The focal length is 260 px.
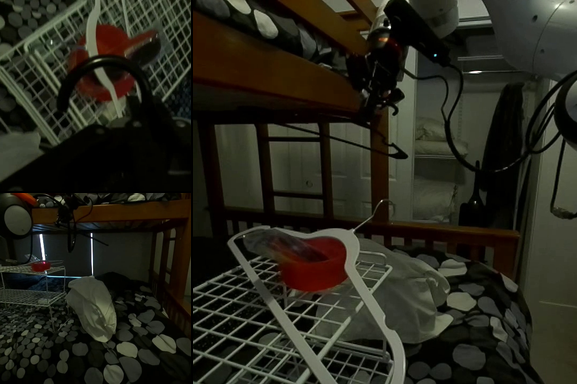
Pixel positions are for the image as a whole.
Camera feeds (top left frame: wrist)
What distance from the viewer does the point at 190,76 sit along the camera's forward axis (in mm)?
1093

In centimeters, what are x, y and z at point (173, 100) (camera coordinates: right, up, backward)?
(30.8, -1.8, -102.8)

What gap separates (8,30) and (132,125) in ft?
2.130

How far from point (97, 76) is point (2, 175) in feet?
0.754

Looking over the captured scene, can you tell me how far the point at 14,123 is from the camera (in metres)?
0.719

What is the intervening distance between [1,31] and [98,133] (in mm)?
648

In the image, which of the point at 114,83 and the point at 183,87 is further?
the point at 183,87

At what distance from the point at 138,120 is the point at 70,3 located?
74.7 centimetres

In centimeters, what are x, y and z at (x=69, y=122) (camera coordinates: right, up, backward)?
(-7.7, -7.9, -76.8)

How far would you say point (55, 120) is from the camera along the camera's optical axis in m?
0.738

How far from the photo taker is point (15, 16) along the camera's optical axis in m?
0.711

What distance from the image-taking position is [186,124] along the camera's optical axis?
131 mm

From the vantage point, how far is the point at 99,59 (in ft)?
0.497

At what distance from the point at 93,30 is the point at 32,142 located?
0.271m

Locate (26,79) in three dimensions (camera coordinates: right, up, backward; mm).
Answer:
(-186, 43, -704)

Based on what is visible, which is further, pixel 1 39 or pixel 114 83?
pixel 1 39

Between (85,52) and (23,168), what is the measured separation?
0.305 meters

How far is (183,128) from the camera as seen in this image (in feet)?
0.416

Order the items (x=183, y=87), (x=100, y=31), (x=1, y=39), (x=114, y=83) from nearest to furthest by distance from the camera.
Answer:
1. (x=114, y=83)
2. (x=100, y=31)
3. (x=1, y=39)
4. (x=183, y=87)

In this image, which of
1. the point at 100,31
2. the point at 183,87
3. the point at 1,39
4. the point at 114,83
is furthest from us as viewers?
the point at 183,87

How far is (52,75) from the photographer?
39.2 cm

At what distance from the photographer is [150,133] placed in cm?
12.4
